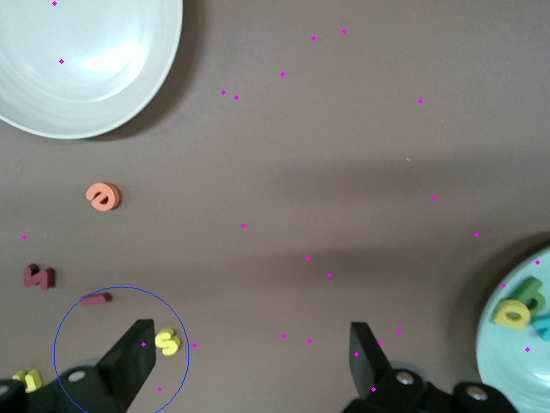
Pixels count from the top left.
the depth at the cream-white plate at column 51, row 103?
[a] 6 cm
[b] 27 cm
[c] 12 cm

b

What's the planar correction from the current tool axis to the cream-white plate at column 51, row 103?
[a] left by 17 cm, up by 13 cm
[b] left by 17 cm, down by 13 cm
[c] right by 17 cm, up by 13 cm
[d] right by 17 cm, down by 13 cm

a

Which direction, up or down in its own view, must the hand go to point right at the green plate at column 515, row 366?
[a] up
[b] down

b

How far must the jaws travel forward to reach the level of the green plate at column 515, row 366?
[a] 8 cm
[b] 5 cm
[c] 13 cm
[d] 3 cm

c

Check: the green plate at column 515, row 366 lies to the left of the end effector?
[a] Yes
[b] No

b

